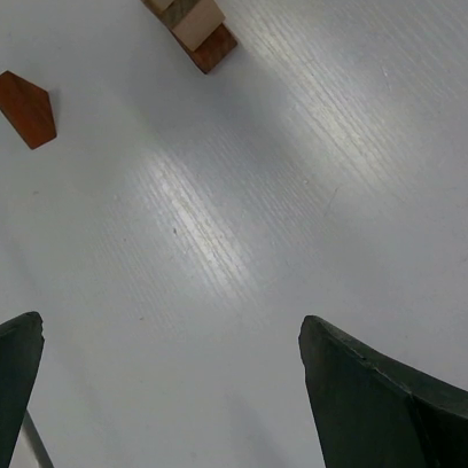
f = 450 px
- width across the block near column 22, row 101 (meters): 0.037
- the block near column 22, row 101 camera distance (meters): 0.352
